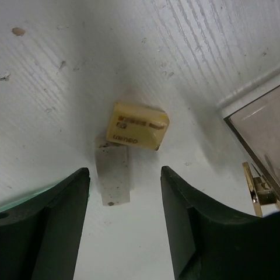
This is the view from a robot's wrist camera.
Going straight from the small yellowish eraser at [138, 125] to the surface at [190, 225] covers 7.0 cm.
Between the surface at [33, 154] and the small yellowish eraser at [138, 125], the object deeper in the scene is the surface at [33, 154].
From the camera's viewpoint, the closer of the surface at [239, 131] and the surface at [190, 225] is the surface at [190, 225].
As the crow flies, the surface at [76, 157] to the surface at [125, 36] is 8.4 cm.
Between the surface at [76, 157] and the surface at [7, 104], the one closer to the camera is the surface at [7, 104].
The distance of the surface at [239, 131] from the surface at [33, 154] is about 13.7 cm.
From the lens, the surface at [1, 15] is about 10.3 cm away.
